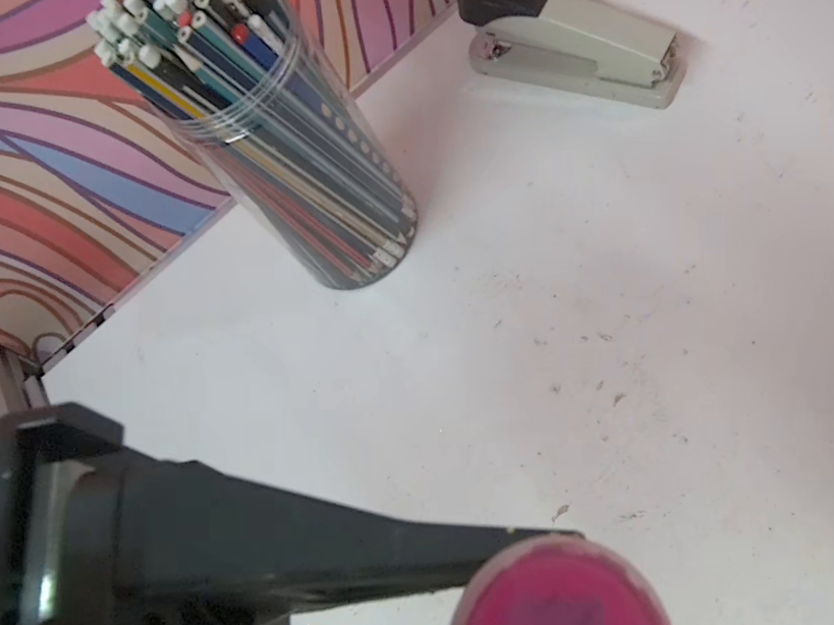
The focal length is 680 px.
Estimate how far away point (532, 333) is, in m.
0.394
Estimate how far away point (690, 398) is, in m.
0.352
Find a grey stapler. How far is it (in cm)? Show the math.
Pixel: (559, 41)
Edge pixels: (460, 14), (678, 58)
Span in pixels = sqrt((678 - 460)**2 + (58 - 14)**2) = 222 px
Real span ~ 14.4 cm
Distance from the camera = focal length * real span / span in pixels = 680 * 14.4 / 222 = 44.1 cm
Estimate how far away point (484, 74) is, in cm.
48.4
